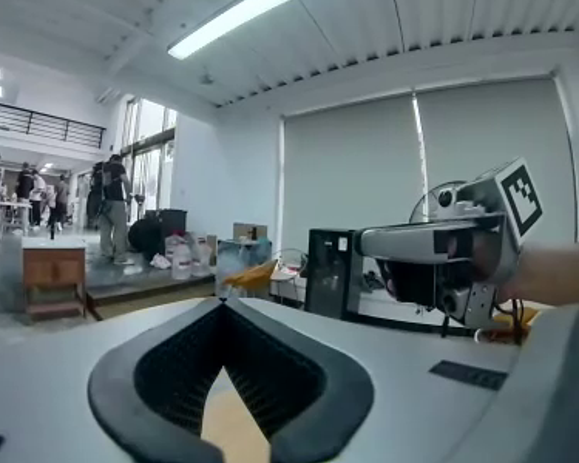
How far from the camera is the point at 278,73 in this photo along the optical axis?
2.622 m

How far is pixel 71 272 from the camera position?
1.713 m

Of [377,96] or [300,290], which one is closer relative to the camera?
[377,96]

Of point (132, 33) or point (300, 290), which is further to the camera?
point (300, 290)

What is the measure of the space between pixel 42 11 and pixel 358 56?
352.1cm

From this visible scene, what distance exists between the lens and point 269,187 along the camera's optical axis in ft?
11.196

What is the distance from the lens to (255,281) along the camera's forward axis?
7.797 feet

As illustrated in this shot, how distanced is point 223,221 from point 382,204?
2.476 metres

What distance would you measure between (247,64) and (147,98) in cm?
148.7

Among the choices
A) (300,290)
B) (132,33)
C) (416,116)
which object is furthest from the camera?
(300,290)

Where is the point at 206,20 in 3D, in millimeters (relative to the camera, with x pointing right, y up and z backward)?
(-546, 1582, -1211)

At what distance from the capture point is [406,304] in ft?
8.478

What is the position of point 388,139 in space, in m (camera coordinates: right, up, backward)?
(1.258, 1.059, -2.725)

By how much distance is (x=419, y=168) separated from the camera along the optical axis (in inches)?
103.04

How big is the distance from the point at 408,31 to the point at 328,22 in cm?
88.0

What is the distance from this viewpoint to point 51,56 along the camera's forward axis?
3.772ft

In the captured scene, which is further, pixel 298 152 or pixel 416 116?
pixel 298 152

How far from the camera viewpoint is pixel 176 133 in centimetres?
434.3

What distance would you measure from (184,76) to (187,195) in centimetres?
241.2

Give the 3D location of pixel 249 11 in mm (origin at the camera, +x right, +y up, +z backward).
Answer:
(-188, 1527, -1161)

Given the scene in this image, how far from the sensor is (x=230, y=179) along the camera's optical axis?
3741 millimetres

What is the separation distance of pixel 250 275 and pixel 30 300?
2341 millimetres

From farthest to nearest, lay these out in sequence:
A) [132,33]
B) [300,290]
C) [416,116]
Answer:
1. [300,290]
2. [416,116]
3. [132,33]
